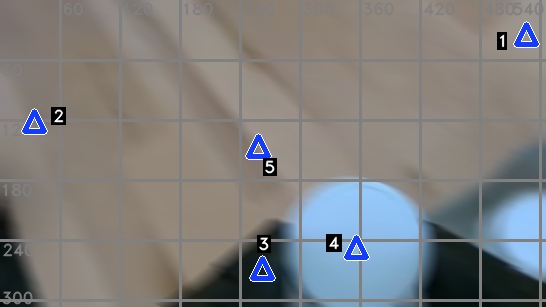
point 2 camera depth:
34 centimeters.
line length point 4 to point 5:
20 centimeters.
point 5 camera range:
28 centimeters.
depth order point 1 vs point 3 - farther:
Point 1.
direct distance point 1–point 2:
40 centimeters.
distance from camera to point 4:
9 centimeters.
